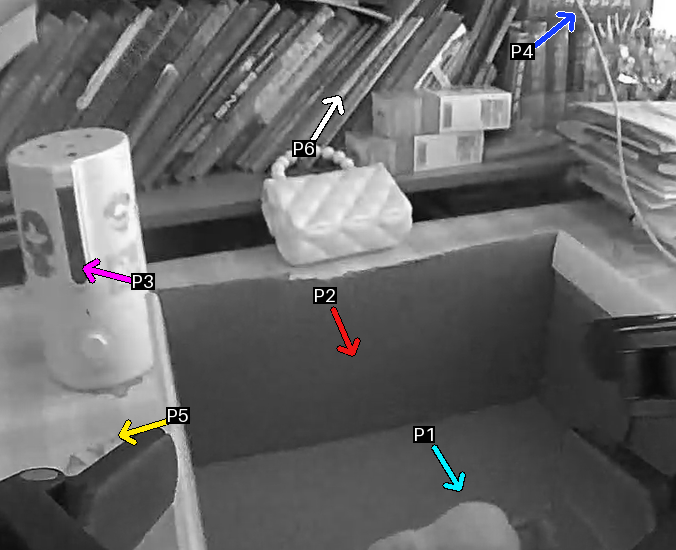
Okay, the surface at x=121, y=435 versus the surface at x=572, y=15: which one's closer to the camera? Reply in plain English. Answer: When the surface at x=121, y=435 and the surface at x=572, y=15 are compared by distance to the camera, the closer is the surface at x=121, y=435.
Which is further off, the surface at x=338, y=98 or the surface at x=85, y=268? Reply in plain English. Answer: Of the surface at x=338, y=98 and the surface at x=85, y=268, the more distant from the viewpoint is the surface at x=338, y=98.
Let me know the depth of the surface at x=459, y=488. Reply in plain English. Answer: From the look of it, the surface at x=459, y=488 is 37.2 centimeters from the camera.
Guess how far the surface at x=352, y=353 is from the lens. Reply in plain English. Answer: The distance from the camera to the surface at x=352, y=353 is 38.5 centimeters.
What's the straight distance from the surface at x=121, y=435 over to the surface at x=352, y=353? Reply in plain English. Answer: The distance from the surface at x=121, y=435 to the surface at x=352, y=353 is 15.8 centimeters.
